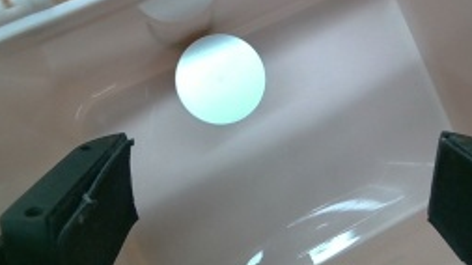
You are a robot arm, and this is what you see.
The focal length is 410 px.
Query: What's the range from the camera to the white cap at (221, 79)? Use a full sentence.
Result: The white cap at (221, 79) lies at roughly 7.0 in from the camera.
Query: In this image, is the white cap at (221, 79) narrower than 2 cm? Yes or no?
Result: no
